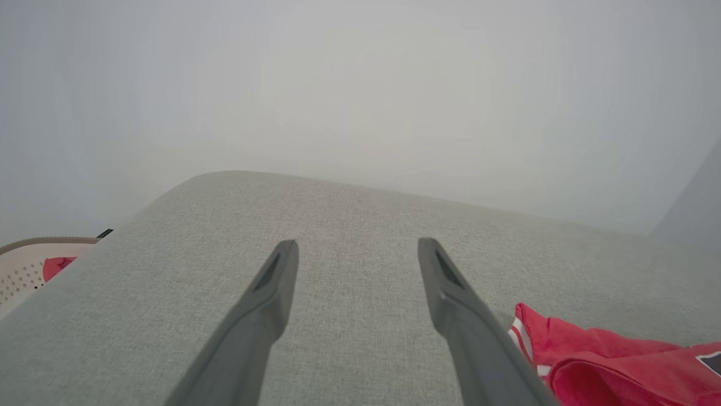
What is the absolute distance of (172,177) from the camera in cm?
73.7

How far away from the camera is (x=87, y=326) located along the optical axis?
0.22m

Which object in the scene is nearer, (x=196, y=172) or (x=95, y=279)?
(x=95, y=279)

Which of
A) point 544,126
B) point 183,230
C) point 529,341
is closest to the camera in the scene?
point 529,341

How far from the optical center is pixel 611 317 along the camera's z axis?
0.28m

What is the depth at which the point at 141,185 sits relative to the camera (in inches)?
29.87

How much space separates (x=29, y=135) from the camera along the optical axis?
24.16 inches

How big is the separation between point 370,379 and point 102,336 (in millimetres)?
197

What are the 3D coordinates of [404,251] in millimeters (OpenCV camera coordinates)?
(47, 52, 326)

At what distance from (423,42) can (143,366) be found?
59.0 cm

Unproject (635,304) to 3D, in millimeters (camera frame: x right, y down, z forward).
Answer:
(280, 103, 299)

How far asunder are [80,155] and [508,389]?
3.266 ft

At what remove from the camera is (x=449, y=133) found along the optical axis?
2.069ft

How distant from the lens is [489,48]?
54.2 centimetres

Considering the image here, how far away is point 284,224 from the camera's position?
35.2 centimetres

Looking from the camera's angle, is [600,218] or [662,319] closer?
[662,319]

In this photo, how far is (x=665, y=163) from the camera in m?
0.62

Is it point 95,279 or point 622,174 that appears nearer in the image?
point 95,279

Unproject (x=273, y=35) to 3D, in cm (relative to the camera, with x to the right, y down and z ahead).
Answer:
(-16.4, -31.4, 56.0)

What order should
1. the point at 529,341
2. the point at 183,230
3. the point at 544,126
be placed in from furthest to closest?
1. the point at 544,126
2. the point at 183,230
3. the point at 529,341

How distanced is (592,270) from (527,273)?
0.09m

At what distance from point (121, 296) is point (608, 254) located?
1.757 ft

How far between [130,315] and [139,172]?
2.112ft
